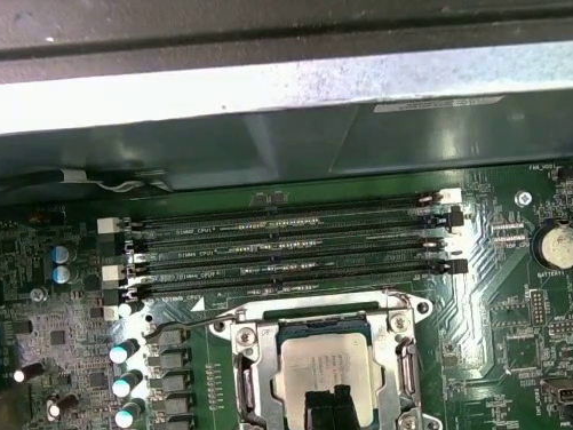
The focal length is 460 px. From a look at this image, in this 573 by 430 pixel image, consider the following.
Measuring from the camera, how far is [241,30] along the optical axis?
0.062 meters

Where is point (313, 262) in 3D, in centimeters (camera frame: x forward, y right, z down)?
(20.8, 1.3, 2.2)

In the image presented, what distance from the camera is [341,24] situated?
0.062 m

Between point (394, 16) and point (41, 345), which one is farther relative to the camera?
point (41, 345)

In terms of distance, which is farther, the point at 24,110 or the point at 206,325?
the point at 206,325

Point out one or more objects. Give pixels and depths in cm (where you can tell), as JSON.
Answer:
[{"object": "thin wire locking lever", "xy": [185, 325]}, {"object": "silvery cpu cover", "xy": [246, 376], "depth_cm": 20.2}]

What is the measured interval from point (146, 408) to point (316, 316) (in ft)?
0.291

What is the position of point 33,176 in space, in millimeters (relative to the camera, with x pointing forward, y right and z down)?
(158, -86, -13)

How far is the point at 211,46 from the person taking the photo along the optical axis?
63mm

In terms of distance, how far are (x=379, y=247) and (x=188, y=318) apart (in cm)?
9.4

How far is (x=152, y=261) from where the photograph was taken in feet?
0.679

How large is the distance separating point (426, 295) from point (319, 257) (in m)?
0.053

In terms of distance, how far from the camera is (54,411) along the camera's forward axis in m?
0.196

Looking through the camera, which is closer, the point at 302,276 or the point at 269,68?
the point at 269,68

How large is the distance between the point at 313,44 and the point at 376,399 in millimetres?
176

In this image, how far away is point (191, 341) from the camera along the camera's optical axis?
0.682ft

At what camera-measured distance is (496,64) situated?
0.062 meters

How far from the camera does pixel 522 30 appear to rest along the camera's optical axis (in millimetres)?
62
